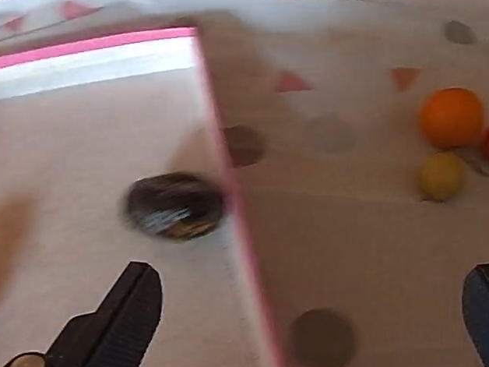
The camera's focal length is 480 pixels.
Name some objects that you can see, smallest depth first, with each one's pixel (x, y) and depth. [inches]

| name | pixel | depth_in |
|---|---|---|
| eggplant piece | [172, 206] | 7.8 |
| yellow lemon | [441, 176] | 10.1 |
| orange fruit | [452, 118] | 10.8 |

